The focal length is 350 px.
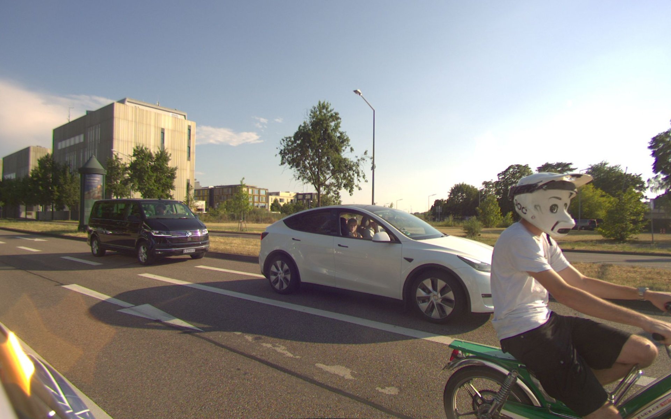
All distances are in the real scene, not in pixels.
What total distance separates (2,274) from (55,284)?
8.60 feet

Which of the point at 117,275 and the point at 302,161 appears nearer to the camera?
the point at 117,275

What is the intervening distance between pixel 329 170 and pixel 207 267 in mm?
21486

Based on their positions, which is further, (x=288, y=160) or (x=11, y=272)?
(x=288, y=160)

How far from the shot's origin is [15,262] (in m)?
10.9

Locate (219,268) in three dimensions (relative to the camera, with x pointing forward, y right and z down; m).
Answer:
(9.48, -2.99, 1.58)

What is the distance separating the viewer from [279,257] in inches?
249

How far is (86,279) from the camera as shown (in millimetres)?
7948

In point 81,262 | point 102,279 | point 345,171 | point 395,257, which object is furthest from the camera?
point 345,171

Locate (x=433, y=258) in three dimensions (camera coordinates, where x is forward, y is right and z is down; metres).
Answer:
(4.60, 1.36, 0.64)

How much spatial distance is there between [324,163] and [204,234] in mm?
19634

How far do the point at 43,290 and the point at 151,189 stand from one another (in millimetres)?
42175

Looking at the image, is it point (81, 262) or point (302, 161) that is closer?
point (81, 262)

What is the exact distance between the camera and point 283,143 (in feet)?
89.0

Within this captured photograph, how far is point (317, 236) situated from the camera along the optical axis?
19.5 feet

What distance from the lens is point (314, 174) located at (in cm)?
2900

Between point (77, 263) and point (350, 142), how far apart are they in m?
22.2

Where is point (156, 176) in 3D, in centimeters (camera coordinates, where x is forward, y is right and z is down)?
(4659, -2331, -415)

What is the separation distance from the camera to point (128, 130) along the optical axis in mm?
72403

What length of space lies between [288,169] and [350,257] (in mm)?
24823

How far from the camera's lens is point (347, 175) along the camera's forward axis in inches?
1076

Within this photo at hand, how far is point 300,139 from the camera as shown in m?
27.5

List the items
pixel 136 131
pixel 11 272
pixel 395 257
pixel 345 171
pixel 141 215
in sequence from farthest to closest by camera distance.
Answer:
1. pixel 136 131
2. pixel 345 171
3. pixel 141 215
4. pixel 11 272
5. pixel 395 257
